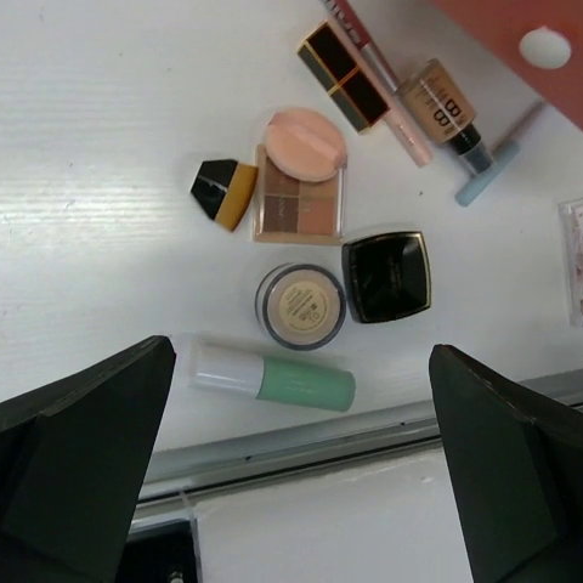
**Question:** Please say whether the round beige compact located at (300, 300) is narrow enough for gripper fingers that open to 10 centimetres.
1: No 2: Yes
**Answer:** 2

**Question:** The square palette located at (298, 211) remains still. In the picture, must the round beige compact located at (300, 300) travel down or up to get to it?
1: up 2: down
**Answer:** 1

